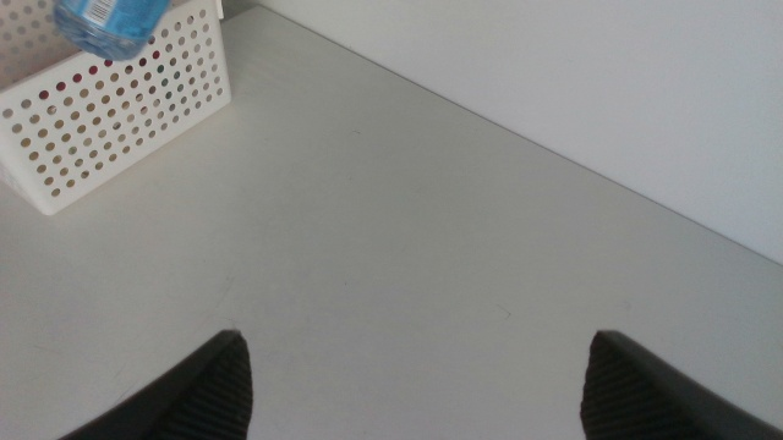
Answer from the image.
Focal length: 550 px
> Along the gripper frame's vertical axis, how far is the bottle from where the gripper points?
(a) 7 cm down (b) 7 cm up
b
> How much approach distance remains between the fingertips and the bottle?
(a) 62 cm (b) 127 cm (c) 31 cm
c
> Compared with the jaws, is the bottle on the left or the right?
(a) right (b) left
b
